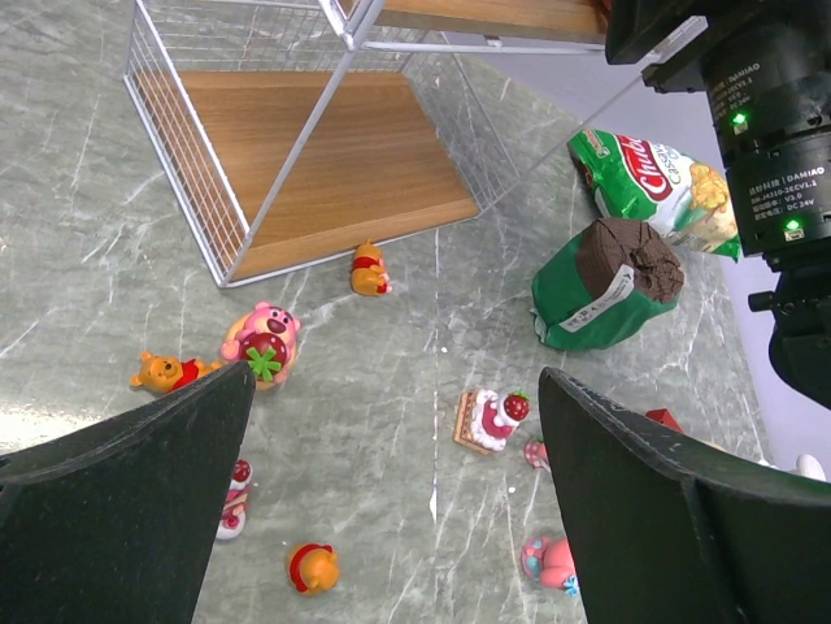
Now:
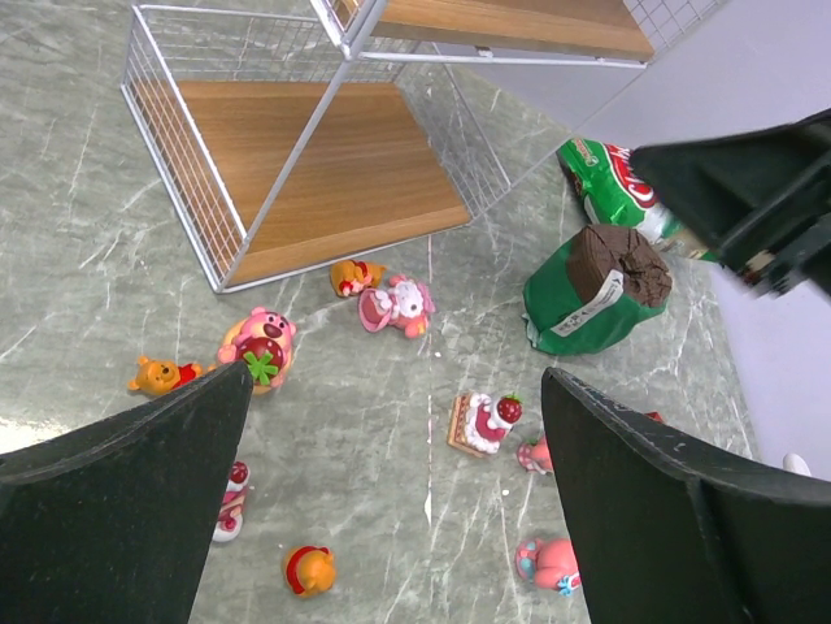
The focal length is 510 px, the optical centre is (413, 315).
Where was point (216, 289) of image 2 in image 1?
[219, 283]
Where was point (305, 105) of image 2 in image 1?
[311, 96]
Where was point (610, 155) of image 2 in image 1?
[622, 146]
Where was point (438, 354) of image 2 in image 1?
[444, 349]
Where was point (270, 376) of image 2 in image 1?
[274, 372]
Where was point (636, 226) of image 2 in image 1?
[648, 220]
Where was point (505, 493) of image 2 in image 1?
[512, 490]
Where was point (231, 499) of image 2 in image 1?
[234, 497]
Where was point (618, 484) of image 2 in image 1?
on the gripper
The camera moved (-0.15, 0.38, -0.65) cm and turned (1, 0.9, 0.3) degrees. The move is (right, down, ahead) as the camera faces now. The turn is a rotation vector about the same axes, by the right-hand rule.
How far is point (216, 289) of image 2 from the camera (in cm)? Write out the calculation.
Match in image 1: (219, 283)
Lens distortion: small
With the camera's turn undone = (219, 283) rotated by (-1, -0.9, -0.3) degrees = (210, 293)
Parallax in x = 210 − 216 = -6 px, too small to triangulate
Estimated depth ≈ 39.0 cm
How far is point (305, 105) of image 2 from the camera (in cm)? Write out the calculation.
Match in image 1: (311, 96)
Lens distortion: small
With the camera's turn undone = (311, 96) rotated by (-1, -0.9, -0.3) degrees = (302, 106)
Parallax in x = 302 − 305 = -3 px, too small to triangulate
Estimated depth ≈ 50.3 cm
